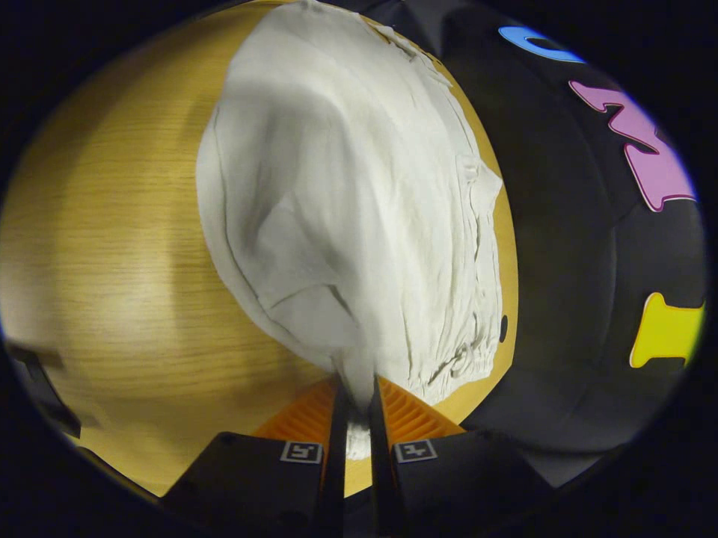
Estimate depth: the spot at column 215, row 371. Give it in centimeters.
Its depth is about 9.2 centimeters.
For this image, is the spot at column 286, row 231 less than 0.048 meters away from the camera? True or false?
False.
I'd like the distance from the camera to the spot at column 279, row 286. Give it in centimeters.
About 10.4 centimeters.
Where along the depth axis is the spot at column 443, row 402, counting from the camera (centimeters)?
Close to 22.0 centimeters.
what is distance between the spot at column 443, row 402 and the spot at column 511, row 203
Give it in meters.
0.480 meters
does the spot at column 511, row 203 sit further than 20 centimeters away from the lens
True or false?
True.
